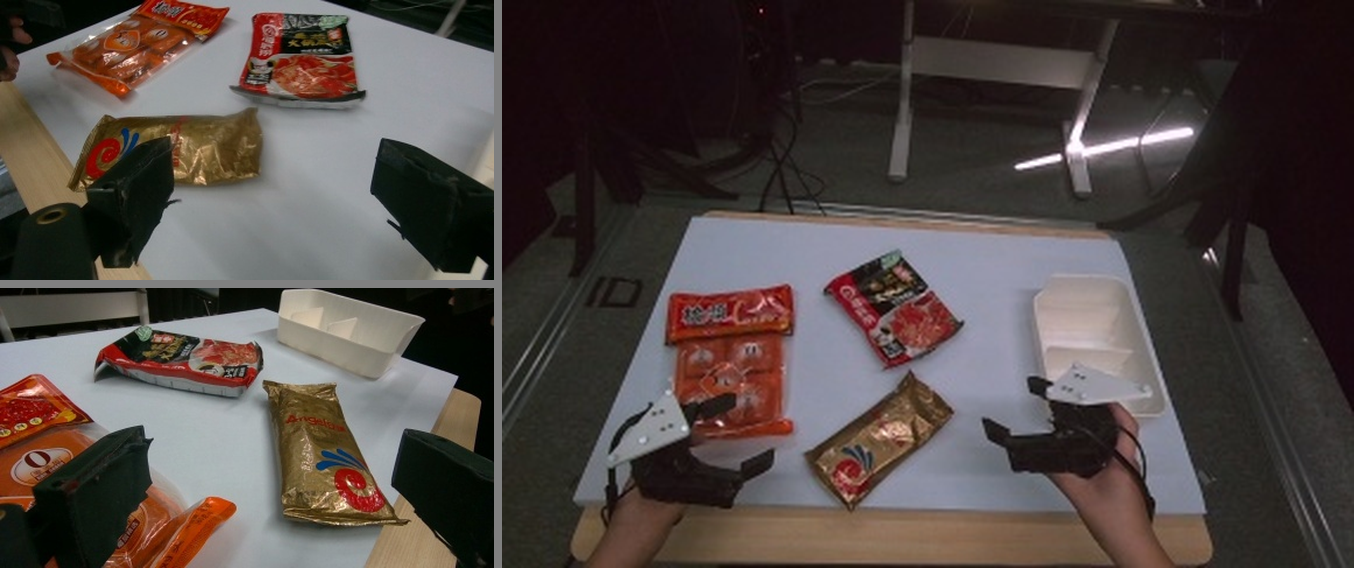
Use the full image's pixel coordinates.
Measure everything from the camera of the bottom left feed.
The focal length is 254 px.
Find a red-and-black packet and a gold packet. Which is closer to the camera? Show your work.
Red-and-black packet: pixel (179, 360), depth ≈ 33.5 cm
Gold packet: pixel (325, 450), depth ≈ 22.0 cm
Comparison: 22.0 < 33.5
Closer: gold packet
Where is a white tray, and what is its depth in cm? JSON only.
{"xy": [350, 332], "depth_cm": 50.7}
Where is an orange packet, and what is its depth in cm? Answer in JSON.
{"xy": [52, 457], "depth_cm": 18.1}
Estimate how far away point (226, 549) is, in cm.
16.8
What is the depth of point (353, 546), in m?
0.183
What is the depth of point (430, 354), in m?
0.593
